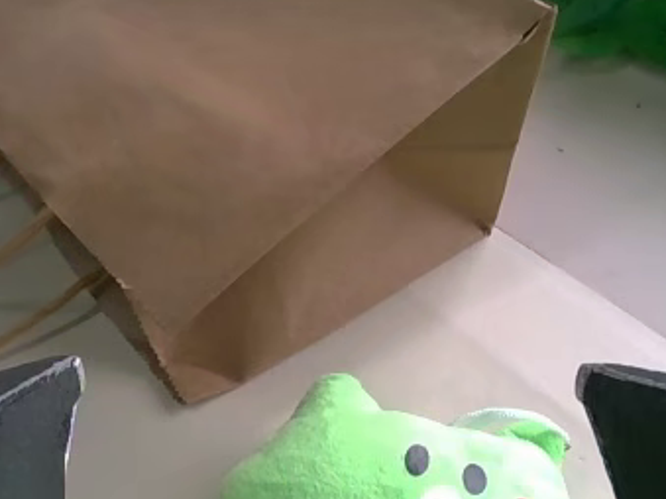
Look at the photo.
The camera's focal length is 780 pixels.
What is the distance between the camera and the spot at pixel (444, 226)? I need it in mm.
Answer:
about 278 mm
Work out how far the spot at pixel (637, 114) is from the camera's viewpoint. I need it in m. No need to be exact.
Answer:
about 0.36 m
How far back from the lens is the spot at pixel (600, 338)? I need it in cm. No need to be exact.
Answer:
about 27 cm
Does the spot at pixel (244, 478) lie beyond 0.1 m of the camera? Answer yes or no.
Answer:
yes
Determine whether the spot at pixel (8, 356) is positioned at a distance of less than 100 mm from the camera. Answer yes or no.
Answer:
no
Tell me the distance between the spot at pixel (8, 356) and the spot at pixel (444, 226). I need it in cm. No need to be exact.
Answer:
about 15 cm
